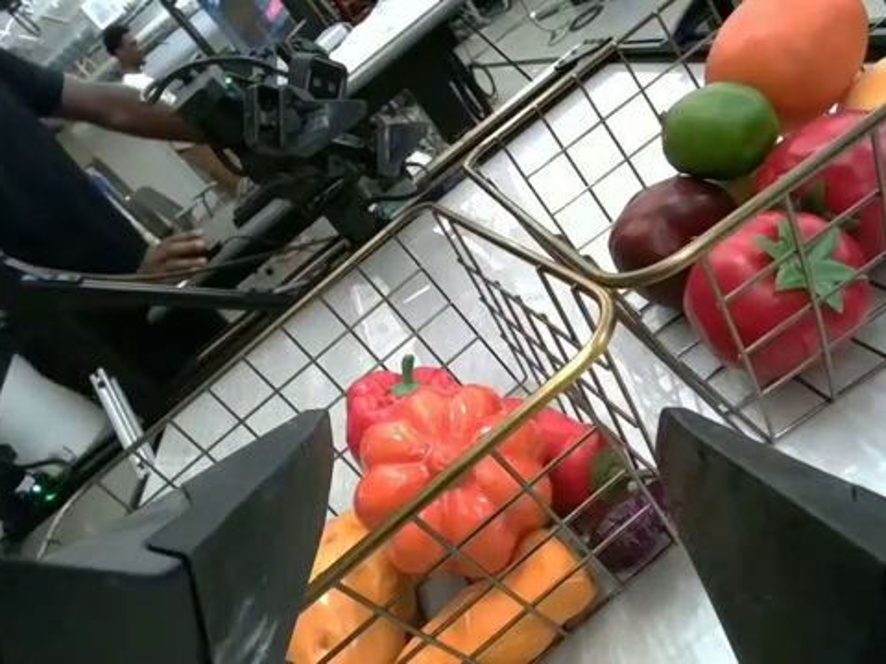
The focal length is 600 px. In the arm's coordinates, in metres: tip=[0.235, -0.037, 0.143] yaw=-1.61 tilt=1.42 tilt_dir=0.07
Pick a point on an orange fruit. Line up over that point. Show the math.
Orange fruit: at (790, 45)
Spot straight below the gripper: below the image
Error right in the image ~ 0.156 m
Error up in the image ~ 0.234 m
Image right, in the arm's axes = (cos(yaw), sin(yaw)) = (cos(-1.61), sin(-1.61)) = (-0.039, -0.999)
Image up, in the arm's axes = (-sin(yaw), cos(yaw)) = (0.999, -0.039)
Move = error right * image right + error up * image up = 0.156 * (-0.039, -0.999) + 0.234 * (0.999, -0.039) = (0.228, -0.165) m
Goal = tip + move = (0.235, -0.037) + (0.228, -0.165) = (0.463, -0.202) m
Distance to move = sqrt(0.228**2 + (-0.165)**2) = 0.281 m
Lined up before the move (within 0.02 m)? 0.281 >= 0.02, so no
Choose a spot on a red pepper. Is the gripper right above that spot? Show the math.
Red pepper: at (368, 395)
Spot straight below the gripper: below the image
Error right in the image ~ -0.111 m
Error up in the image ~ 0.179 m
Image right, in the arm's axes = (cos(yaw), sin(yaw)) = (cos(-1.61), sin(-1.61)) = (-0.039, -0.999)
Image up, in the arm's axes = (-sin(yaw), cos(yaw)) = (0.999, -0.039)
Move = error right * image right + error up * image up = -0.111 * (-0.039, -0.999) + 0.179 * (0.999, -0.039) = (0.183, 0.104) m
Goal = tip + move = (0.235, -0.037) + (0.183, 0.104) = (0.418, 0.067) m
Distance to move = sqrt(0.183**2 + 0.104**2) = 0.210 m
Lined up (within 0.02 m)? 0.210 >= 0.02, so no
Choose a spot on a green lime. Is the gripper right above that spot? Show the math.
Green lime: at (720, 126)
Spot straight below the gripper: below the image
Error right in the image ~ 0.110 m
Error up in the image ~ 0.218 m
Image right, in the arm's axes = (cos(yaw), sin(yaw)) = (cos(-1.61), sin(-1.61)) = (-0.039, -0.999)
Image up, in the arm's axes = (-sin(yaw), cos(yaw)) = (0.999, -0.039)
Move = error right * image right + error up * image up = 0.110 * (-0.039, -0.999) + 0.218 * (0.999, -0.039) = (0.213, -0.118) m
Goal = tip + move = (0.235, -0.037) + (0.213, -0.118) = (0.448, -0.155) m
Distance to move = sqrt(0.213**2 + (-0.118)**2) = 0.244 m
Lined up (within 0.02 m)? 0.244 >= 0.02, so no
